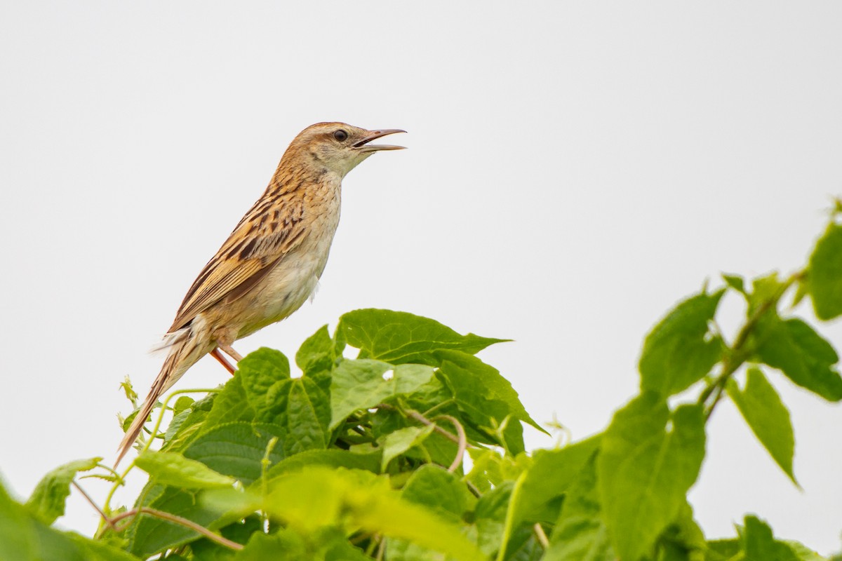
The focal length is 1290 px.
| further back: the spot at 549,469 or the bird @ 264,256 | The bird @ 264,256 |
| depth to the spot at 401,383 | 35.0 centimeters |
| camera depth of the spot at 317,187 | 70.4 centimeters |
